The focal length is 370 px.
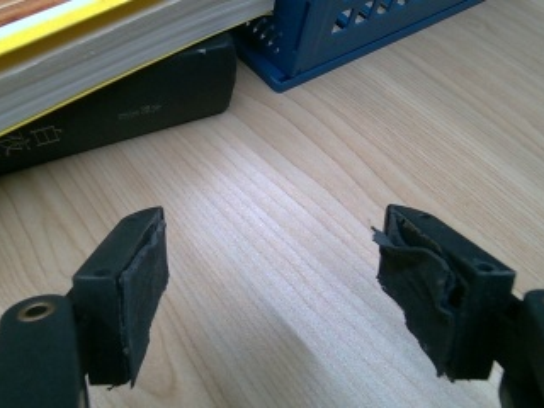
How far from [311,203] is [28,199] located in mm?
115

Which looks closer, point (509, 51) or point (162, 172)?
point (162, 172)

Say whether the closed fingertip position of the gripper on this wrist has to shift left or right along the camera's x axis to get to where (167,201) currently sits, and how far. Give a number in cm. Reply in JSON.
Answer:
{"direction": "left", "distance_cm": 4.3}

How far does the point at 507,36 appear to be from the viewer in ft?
0.89

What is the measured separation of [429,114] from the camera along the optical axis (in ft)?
0.69

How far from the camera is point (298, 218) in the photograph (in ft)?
0.52

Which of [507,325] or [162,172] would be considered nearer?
[507,325]

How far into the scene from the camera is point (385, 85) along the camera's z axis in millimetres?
216

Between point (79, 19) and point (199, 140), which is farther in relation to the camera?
point (199, 140)

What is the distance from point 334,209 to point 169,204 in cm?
7.0

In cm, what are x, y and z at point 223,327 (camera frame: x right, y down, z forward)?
(-1.7, 4.3, 12.7)

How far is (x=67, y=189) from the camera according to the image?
0.467 feet

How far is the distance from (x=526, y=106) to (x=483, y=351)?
0.21 m

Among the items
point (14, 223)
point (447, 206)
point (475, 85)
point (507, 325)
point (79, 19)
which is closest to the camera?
point (507, 325)

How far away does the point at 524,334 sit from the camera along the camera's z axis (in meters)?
0.07

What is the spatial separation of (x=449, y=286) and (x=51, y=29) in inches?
4.74

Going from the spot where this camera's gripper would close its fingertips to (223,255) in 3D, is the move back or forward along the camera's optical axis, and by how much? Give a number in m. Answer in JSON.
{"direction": "forward", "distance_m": 0.029}

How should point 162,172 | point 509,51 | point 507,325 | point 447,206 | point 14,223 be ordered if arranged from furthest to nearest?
1. point 509,51
2. point 447,206
3. point 162,172
4. point 14,223
5. point 507,325

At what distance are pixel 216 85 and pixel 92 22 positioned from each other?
0.06 m

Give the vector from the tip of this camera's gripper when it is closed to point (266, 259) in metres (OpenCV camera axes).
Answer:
(-0.003, 0.013, 0.032)

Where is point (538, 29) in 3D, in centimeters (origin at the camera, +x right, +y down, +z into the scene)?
(19.4, -12.8, 28.5)

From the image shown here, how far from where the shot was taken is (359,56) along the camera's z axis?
22.5 cm

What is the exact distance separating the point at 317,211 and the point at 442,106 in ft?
0.37

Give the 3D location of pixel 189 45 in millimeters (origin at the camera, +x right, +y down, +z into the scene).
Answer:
(-33, -63, 143)

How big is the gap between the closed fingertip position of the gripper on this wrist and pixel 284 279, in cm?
3.5

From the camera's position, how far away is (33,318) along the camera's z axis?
0.191 ft

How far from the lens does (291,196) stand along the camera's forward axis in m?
0.16
